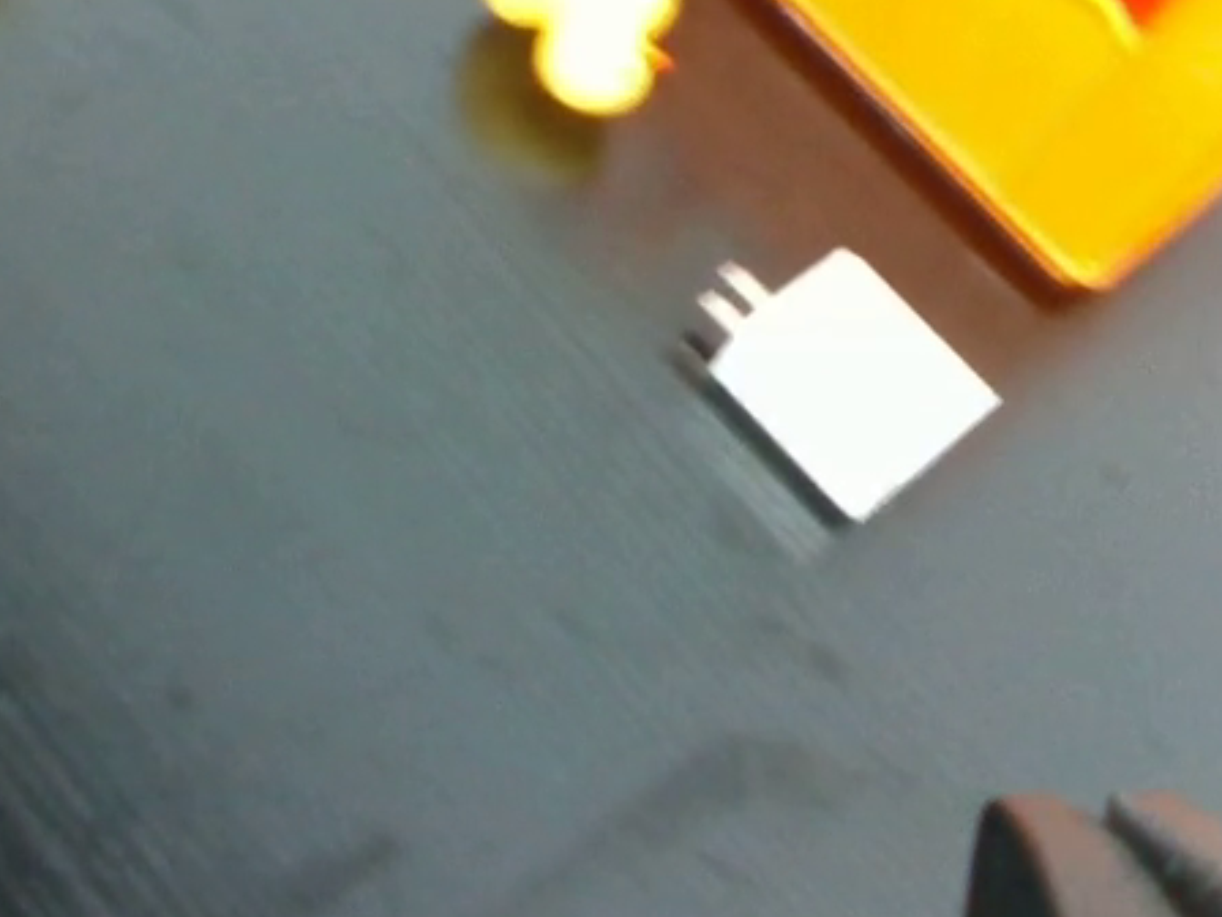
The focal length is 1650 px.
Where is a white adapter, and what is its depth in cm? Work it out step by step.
Position in the image: (830, 358)
Edges: (766, 429), (900, 296)
Size in pixels = sqrt((900 - 766)^2 + (429 - 296)^2) = 189 px
True size: about 5.1 cm
Depth = focal length * true size / size in pixels = 1650 * 5.1 / 189 = 44.5 cm
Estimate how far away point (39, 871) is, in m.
0.323
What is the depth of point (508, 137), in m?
0.472
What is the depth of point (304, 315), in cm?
41.3
